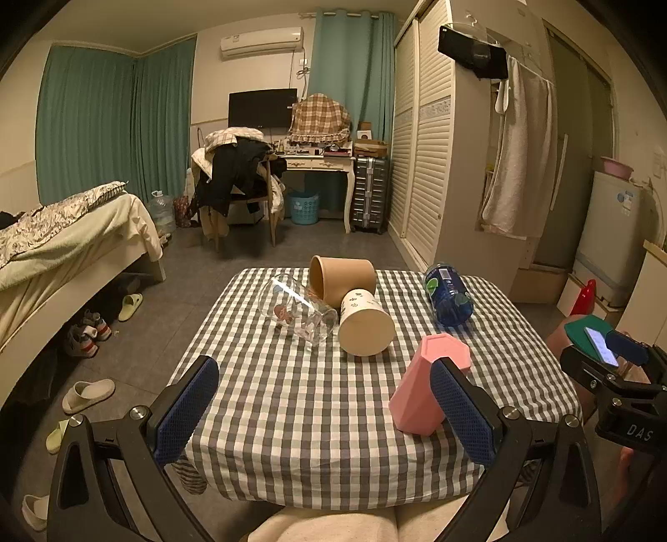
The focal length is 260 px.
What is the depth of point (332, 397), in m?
0.269
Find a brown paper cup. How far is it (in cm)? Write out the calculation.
Position in the image: (332, 277)
Endpoints: (340, 307), (344, 258)
Size in pixels = √((344 − 340)² + (307 − 258)²) = 49 px
True size ≈ 7.6 cm
Distance = focal length × true size / size in pixels = 260 × 7.6 / 49 = 40.3 cm
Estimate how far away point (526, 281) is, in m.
1.300
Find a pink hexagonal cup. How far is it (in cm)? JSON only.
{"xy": [415, 409], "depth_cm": 20.9}
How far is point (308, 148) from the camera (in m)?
2.139
